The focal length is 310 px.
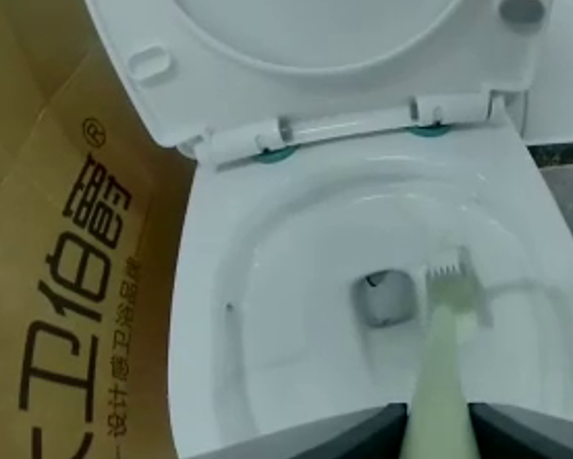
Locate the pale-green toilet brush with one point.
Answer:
[443, 360]

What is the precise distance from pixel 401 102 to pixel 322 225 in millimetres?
161

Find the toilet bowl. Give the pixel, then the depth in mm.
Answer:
[252,327], 321 mm

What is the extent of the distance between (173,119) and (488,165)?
294mm

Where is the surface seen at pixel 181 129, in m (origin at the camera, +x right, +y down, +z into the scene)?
(-0.098, -0.089, 0.304)

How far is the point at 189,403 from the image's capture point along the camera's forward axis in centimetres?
23.5

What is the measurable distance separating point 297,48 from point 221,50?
5.8cm

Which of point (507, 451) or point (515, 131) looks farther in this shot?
point (515, 131)

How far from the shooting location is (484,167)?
0.26m

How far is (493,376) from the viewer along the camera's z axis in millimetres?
226

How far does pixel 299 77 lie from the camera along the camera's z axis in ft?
0.87

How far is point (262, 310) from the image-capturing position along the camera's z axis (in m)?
0.34

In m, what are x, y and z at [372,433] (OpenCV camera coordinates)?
(0.020, 0.057, 0.076)

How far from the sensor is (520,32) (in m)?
0.19

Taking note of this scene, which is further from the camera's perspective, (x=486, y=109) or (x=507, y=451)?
(x=486, y=109)

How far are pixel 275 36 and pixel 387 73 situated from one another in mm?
96

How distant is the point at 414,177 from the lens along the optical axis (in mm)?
307

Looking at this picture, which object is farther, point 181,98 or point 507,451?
point 181,98

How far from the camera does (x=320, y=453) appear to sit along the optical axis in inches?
2.64
